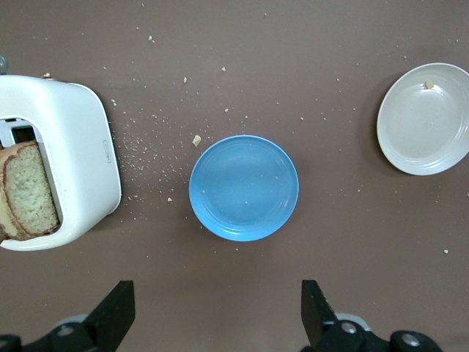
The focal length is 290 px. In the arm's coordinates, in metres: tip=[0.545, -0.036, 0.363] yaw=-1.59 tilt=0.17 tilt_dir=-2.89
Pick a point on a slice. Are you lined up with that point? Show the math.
Slice: at (28, 213)
Where the gripper would land: (222, 164)
Error right in the picture ≈ -0.220 m
Error up in the picture ≈ -0.011 m
Picture right, in the arm's axes = (cos(yaw), sin(yaw)) = (cos(-1.59), sin(-1.59)) = (-0.019, -1.000)
Picture up, in the arm's axes = (-sin(yaw), cos(yaw)) = (1.000, -0.019)
Move = error right × picture right + error up × picture up = -0.220 × (-0.019, -1.000) + (-0.011) × (1.000, -0.019) = (-0.007, 0.220) m
Target = tip + move = (0.545, -0.036) + (-0.007, 0.220) = (0.538, 0.184) m
Length of the move = √((-0.007)² + 0.220²) = 0.220 m
Lined up (within 0.02 m)? 0.220 ≥ 0.02, so no
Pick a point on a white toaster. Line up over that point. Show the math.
White toaster: at (62, 114)
Where the gripper would land: (222, 164)
Error right in the picture ≈ -0.198 m
Error up in the picture ≈ 0.096 m
Picture right, in the arm's axes = (cos(yaw), sin(yaw)) = (cos(-1.59), sin(-1.59)) = (-0.019, -1.000)
Picture up, in the arm's axes = (-sin(yaw), cos(yaw)) = (1.000, -0.019)
Move = error right × picture right + error up × picture up = -0.198 × (-0.019, -1.000) + 0.096 × (1.000, -0.019) = (0.100, 0.196) m
Target = tip + move = (0.545, -0.036) + (0.100, 0.196) = (0.645, 0.160) m
Length of the move = √(0.100² + 0.196²) = 0.220 m
Lined up already (within 0.02 m)? 0.220 ≥ 0.02, so no
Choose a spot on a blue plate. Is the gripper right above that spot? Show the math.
Blue plate: at (243, 183)
Where the gripper would land: (222, 164)
Error right in the picture ≈ 0.039 m
Error up in the picture ≈ -0.037 m
Picture right, in the arm's axes = (cos(yaw), sin(yaw)) = (cos(-1.59), sin(-1.59)) = (-0.019, -1.000)
Picture up, in the arm's axes = (-sin(yaw), cos(yaw)) = (1.000, -0.019)
Move = error right × picture right + error up × picture up = 0.039 × (-0.019, -1.000) + (-0.037) × (1.000, -0.019) = (-0.038, -0.038) m
Target = tip + move = (0.545, -0.036) + (-0.038, -0.038) = (0.507, -0.074) m
Length of the move = √((-0.038)² + (-0.038)²) = 0.054 m
Lined up (within 0.02 m)? 0.054 ≥ 0.02, so no
